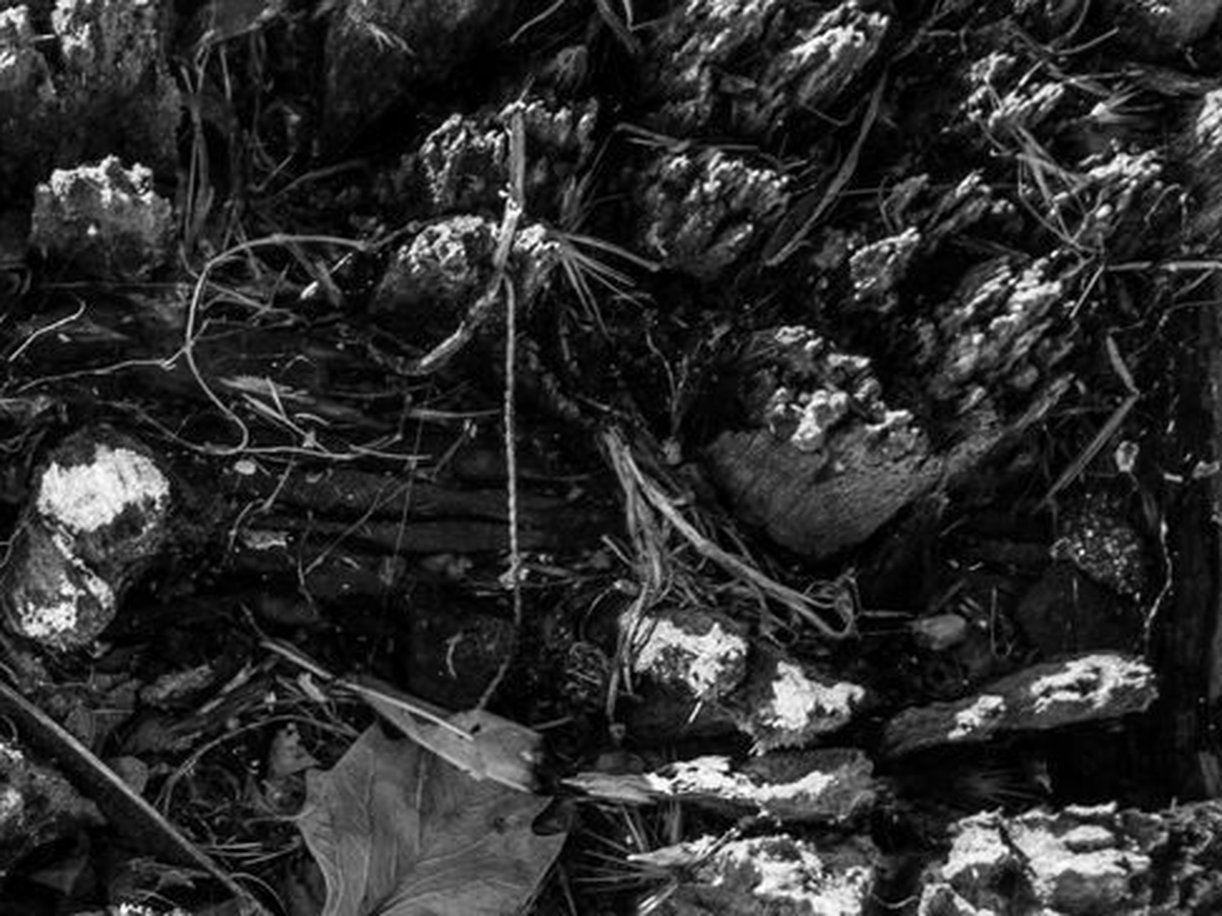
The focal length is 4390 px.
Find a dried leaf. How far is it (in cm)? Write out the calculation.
Position in the image: (417, 852)
Endpoints: (302, 809), (538, 892)
Span in pixels = √((538 − 302)² + (892 − 809)²) = 250 px
True span ≈ 2.8 cm
Distance = focal length × true span ÷ span in pixels = 4390 × 2.8 ÷ 250 = 49.2 cm
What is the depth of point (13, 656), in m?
0.500
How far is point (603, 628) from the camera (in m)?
0.504
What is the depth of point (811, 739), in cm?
49.1
